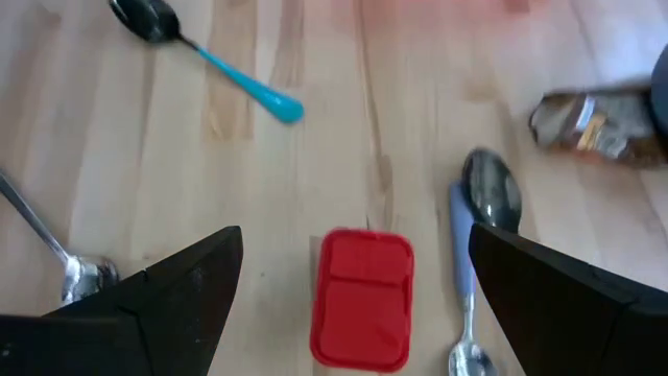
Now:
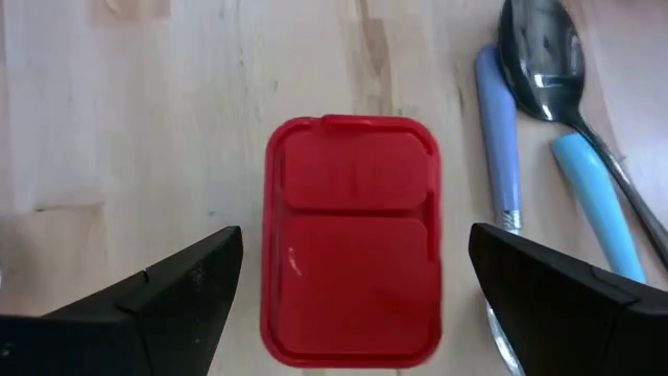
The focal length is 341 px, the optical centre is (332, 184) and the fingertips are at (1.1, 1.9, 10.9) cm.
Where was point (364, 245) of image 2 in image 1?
[369, 300]
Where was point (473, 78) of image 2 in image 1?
[447, 201]
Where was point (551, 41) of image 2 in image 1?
[496, 185]
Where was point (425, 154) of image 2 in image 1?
[406, 256]
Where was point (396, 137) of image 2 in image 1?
[391, 245]
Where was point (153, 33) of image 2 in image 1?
[240, 150]
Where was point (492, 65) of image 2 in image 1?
[459, 194]
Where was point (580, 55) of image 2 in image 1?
[517, 194]
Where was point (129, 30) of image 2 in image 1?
[225, 147]
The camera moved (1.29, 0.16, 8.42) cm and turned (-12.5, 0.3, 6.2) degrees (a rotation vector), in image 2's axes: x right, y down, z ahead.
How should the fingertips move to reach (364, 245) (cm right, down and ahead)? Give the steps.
Match in image 1: (369, 300)
Lens distortion: small
Corrected for the turn = (369, 300) rotated by (12.5, -0.3, -6.2) degrees = (373, 217)
Disparity in y = 217 - 245 = -28 px
Pixels from centre = 217 - 184 = 33 px
Depth = (focal length · move down - pixels from centre · move ahead) / disparity = (341 · 0.16 - 33 · 8.42) / (-28) = (54.56 - 277.86) / (-28) = -223.3 / (-28) = 8.0 cm
Right of the camera = (x - centre x) · depth / focal length = (364 - 332) · 8.0 / 341 = 0.8 cm
Down from the camera = (y - centre y) · depth / focal length = (245 - 184) · 8.0 / 341 = 1.4 cm
Offset = (right, down, depth) - fingertips = (0.8, 1.4, 8.0) - (1.1, 1.9, 10.9) = (-0.3, -0.5, -2.9) cm
Would the fingertips close on that exact spot? maybe
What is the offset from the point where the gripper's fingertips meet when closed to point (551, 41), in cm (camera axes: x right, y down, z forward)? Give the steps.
Match in image 1: (496, 185)
Lens distortion: small
Corrected for the turn = (496, 185) rotated by (12.5, -0.3, -6.2) degrees = (494, 91)
Disparity in x = 494 - 551 = -57 px
Pixels from centre = 494 - 332 = 162 px
Depth = (focal length · move right - pixels from centre · move ahead) / disparity = (341 · 1.29 - 162 · 8.42) / (-57) = (439.89 - 1364.04) / (-57) = -924.15 / (-57) = 16.2 cm
Right of the camera ≈ 10.6 cm
Down from the camera ≈ -6.9 cm
Offset = (right, down, depth) - fingertips = (10.6, -6.9, 16.2) - (1.1, 1.9, 10.9) = (9.5, -8.8, 5.3) cm
Would the fingertips close on that exact spot? no
